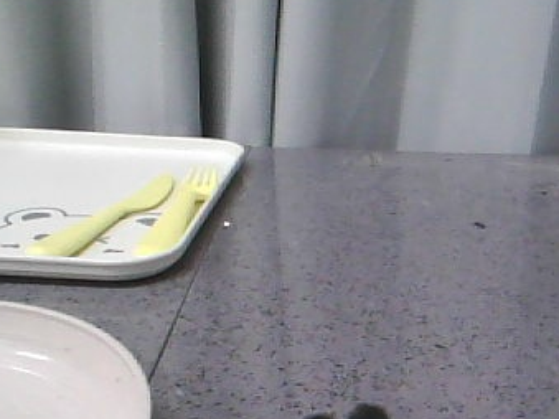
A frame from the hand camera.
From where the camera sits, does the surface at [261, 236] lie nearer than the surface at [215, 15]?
yes

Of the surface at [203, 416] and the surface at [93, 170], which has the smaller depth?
the surface at [203, 416]

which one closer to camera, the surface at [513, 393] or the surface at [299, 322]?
the surface at [513, 393]

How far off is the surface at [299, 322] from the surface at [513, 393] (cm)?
10.8 cm

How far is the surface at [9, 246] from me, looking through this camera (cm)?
46.8 cm

